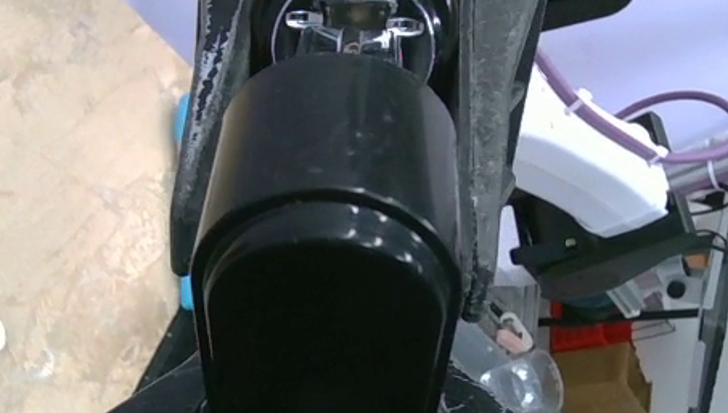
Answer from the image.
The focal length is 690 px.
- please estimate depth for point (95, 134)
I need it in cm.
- 68.2 cm
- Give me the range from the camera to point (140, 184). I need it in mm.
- 701 mm
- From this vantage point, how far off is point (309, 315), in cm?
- 7.4 cm
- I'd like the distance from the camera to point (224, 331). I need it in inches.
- 3.0 in
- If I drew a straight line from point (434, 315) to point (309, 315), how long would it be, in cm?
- 1.3 cm
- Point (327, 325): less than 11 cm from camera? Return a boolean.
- true
